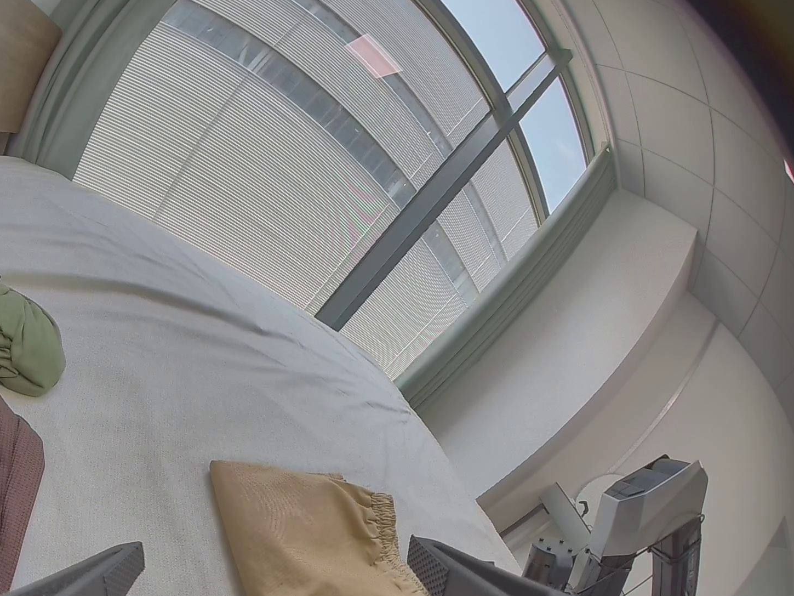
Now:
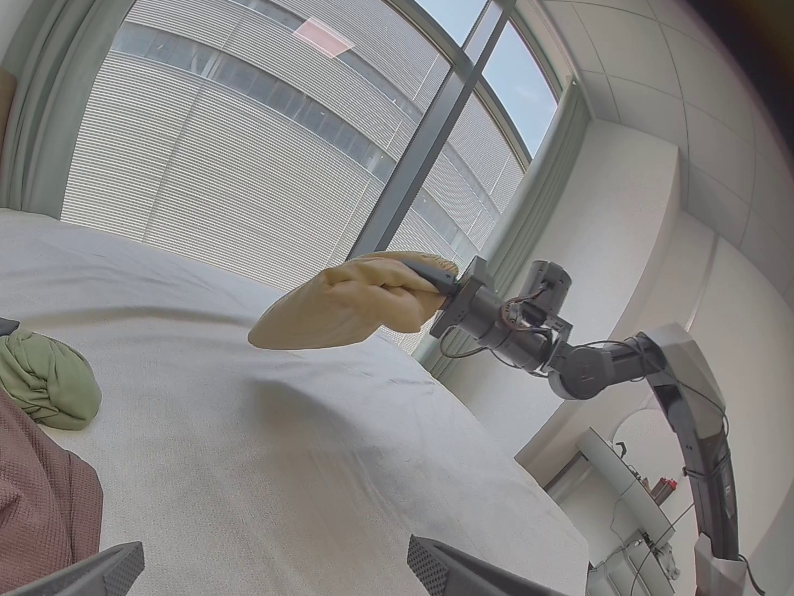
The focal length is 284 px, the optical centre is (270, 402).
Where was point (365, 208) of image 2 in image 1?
[376, 230]
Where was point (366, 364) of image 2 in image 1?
[345, 383]
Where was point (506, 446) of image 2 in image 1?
[469, 487]
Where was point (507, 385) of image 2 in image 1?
[481, 427]
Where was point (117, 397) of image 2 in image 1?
[81, 370]
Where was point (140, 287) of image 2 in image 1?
[133, 263]
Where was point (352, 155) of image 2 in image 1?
[376, 176]
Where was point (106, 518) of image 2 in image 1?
[42, 492]
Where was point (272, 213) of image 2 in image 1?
[284, 216]
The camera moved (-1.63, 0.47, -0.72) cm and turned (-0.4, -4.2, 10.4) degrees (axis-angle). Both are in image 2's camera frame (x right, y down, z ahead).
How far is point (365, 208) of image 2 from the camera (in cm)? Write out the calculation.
In image 1: (376, 230)
Lens distortion: too large to triangulate
Depth by eye ≈ 123.2 cm
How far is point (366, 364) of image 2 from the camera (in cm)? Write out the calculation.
In image 1: (345, 383)
Lens distortion: small
Without the rotation = (345, 383) rotated by (0.4, 4.2, -10.4) degrees = (363, 365)
Shift in x = 363 - 366 = -3 px, too small to triangulate
Depth by eye ≈ 82.6 cm
